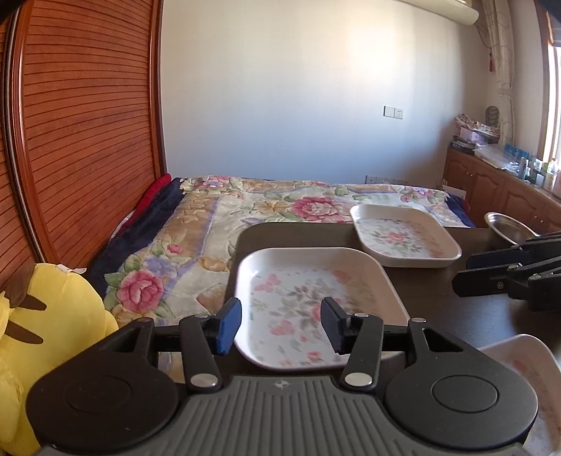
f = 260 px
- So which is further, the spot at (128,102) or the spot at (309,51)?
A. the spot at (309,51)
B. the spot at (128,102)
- A
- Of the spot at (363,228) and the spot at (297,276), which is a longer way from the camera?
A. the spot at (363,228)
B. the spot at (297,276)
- A
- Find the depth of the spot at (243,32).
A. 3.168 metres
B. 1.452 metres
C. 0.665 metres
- B
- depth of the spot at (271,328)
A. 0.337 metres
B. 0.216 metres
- B
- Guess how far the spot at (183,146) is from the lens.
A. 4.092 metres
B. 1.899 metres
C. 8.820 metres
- B
